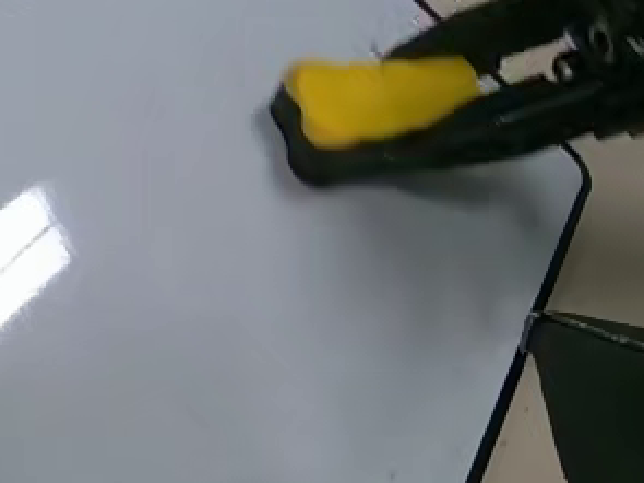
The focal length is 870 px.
Comparing the point at (7,283) with the eraser at (374,103), the object at greater depth is the eraser at (374,103).
Measured point to point, the eraser at (374,103) and the point at (629,352) are 185 mm apart.
Looking through the camera, the point at (267,221) is about 263 mm away.
Relative to the camera, the point at (118,283) sits at a depth of 219 mm.
The range offset of the point at (14,5) beyond the point at (629,352) is 155 mm.
The distance between the lens and the point at (468,387) is 279 mm.
The real-world distance between the point at (267,221) and the point at (14,5) is approximately 99 mm.
The point at (73,138) sits 233 mm from the camera.
